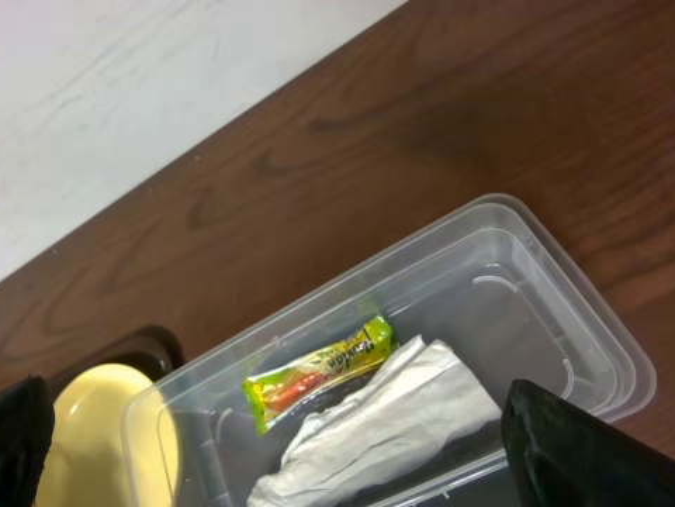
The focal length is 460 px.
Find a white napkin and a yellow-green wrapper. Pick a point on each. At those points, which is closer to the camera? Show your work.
White napkin: at (423, 403), depth ≈ 32.1 cm
Yellow-green wrapper: at (346, 359), depth ≈ 35.4 cm
Compare the depths: 32.1 < 35.4
Answer: white napkin
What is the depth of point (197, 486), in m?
0.400
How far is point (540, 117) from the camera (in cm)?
36.8
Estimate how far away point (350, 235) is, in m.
0.415
